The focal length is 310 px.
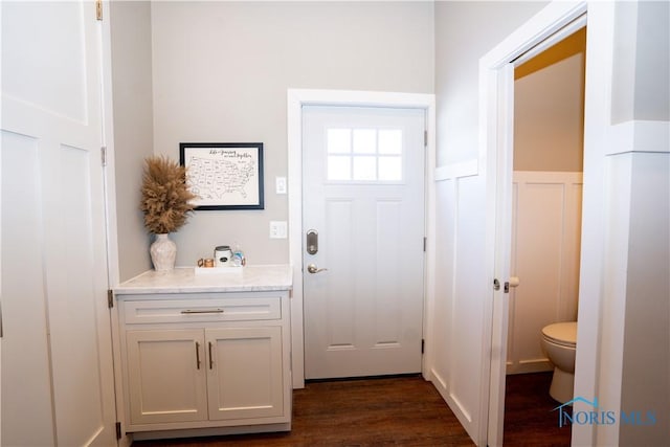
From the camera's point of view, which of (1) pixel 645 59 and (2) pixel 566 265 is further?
(2) pixel 566 265

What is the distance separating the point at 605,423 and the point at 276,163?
1980mm

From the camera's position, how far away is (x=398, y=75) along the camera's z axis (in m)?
2.16

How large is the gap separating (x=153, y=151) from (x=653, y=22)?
238cm

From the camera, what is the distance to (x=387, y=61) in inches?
84.7

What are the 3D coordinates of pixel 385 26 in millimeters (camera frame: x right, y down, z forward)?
(348, -1348, 2139)

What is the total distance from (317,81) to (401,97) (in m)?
0.59

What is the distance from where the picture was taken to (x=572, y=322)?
86.4 inches

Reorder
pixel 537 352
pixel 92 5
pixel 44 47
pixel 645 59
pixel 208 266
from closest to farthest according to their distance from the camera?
pixel 645 59
pixel 44 47
pixel 92 5
pixel 208 266
pixel 537 352

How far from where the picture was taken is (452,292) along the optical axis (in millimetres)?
1958

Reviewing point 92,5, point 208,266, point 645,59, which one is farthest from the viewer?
point 208,266

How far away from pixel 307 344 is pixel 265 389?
24.5 inches

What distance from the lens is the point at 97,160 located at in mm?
1468

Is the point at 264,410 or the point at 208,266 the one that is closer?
the point at 264,410

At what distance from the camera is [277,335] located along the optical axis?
1653 millimetres

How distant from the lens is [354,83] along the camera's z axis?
84.0 inches

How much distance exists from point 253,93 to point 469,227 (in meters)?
1.60

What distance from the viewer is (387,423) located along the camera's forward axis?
72.8 inches

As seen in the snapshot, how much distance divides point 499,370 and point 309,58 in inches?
85.5

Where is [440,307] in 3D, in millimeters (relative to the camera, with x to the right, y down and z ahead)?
(724, 576, 2148)

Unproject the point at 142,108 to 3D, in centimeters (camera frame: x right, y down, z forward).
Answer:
(-116, -69, 188)

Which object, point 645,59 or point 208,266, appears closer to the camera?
point 645,59

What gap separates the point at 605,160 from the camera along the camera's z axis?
97 centimetres
